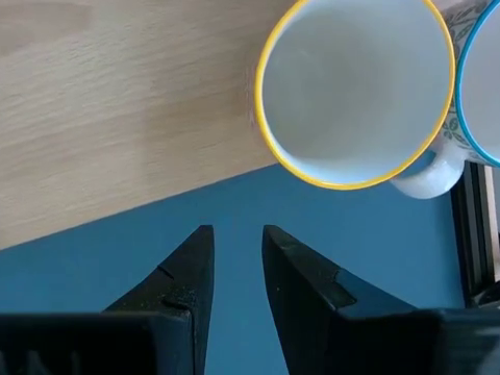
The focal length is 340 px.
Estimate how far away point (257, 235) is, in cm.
31.4
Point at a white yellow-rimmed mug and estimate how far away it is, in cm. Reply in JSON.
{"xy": [383, 92], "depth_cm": 16.2}
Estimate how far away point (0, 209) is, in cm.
24.4
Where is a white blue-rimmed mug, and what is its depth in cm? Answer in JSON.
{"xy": [494, 133], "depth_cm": 15.8}
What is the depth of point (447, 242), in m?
0.335
